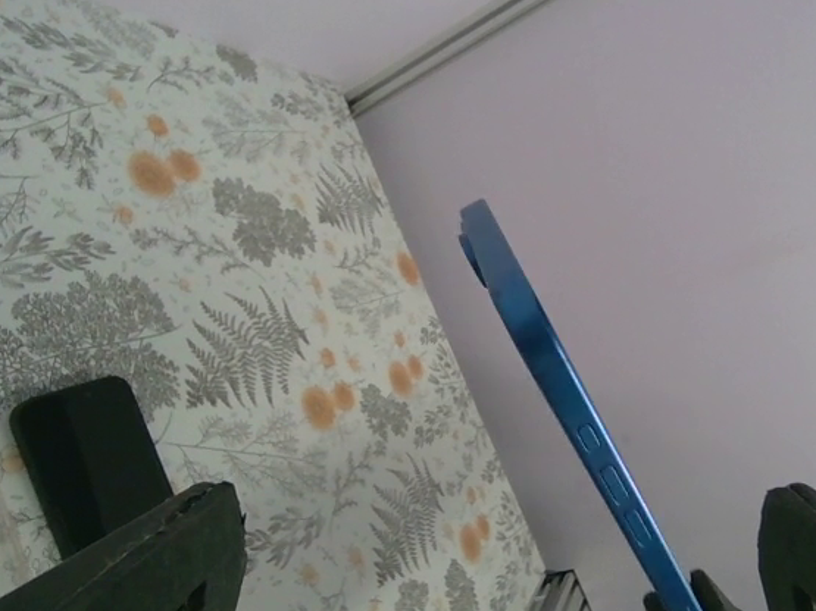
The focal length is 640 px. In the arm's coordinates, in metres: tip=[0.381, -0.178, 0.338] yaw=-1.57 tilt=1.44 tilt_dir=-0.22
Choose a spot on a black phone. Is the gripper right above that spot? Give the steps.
Black phone: at (78, 426)
Going straight down, the gripper lands: left of the picture
Offset right in the picture ≈ 0.046 m
Offset up in the picture ≈ 0.178 m
Picture right, in the arm's axes = (cos(yaw), sin(yaw)) = (cos(-1.57), sin(-1.57)) = (0.001, -1.000)
Picture up, in the arm's axes = (-sin(yaw), cos(yaw)) = (1.000, 0.001)
Move = offset right * picture right + offset up * picture up = 0.046 * (0.001, -1.000) + 0.178 * (1.000, 0.001) = (0.178, -0.046) m
Goal = tip + move = (0.381, -0.178) + (0.178, -0.046) = (0.559, -0.224) m
Distance to move = sqrt(0.178^2 + (-0.046)^2) = 0.184 m
Lined up (within 0.02 m)? 0.184 >= 0.02, so no
